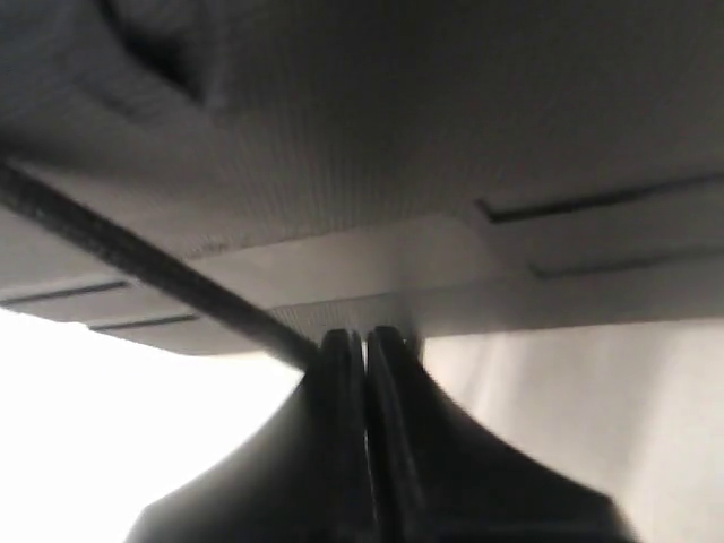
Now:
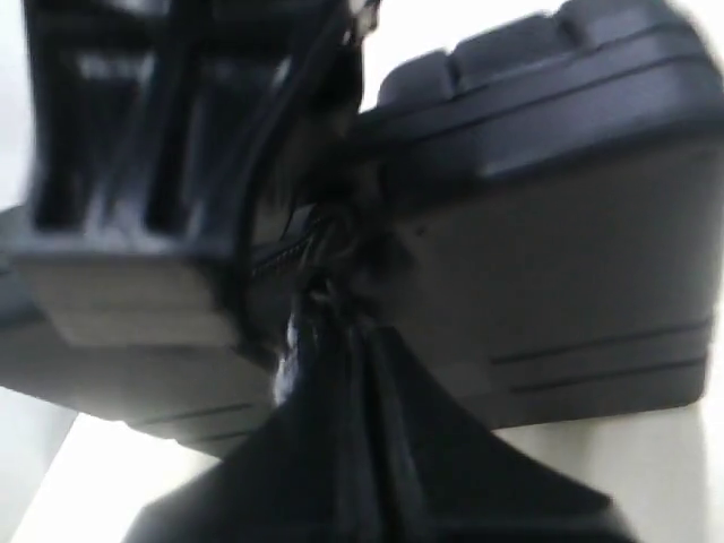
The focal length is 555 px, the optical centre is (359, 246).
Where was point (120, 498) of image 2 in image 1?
[72, 383]
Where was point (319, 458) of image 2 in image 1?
on the gripper
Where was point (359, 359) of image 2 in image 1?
on the gripper
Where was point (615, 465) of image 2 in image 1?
[703, 389]
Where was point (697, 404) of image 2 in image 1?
out of view
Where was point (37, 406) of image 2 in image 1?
out of view
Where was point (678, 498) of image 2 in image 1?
out of view
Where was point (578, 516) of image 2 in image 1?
on the gripper
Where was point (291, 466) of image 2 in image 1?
on the gripper
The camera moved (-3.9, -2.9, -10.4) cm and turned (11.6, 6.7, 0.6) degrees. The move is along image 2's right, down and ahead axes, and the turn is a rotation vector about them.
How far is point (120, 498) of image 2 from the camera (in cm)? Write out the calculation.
Same point in image 1: (72, 383)
Lens distortion: small
With the camera's turn undone = (72, 383) rotated by (-11.6, -6.7, -0.6) degrees = (-42, 530)
Parallax in x = -42 − 120 = -162 px
Pixels from centre = -42 − 359 = -401 px
Depth = (focal length × move right − pixels from centre × move ahead) / parallax = (555 × (-3.9) − (-401) × (-10.4)) / (-162) = (-2164.5 − 4170.4) / (-162) = -6334.9 / (-162) = 39.1 cm
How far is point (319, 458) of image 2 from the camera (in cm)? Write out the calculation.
Same point in image 1: it moves with the camera, so can't triangulate
Depth by eye ≈ 6.8 cm
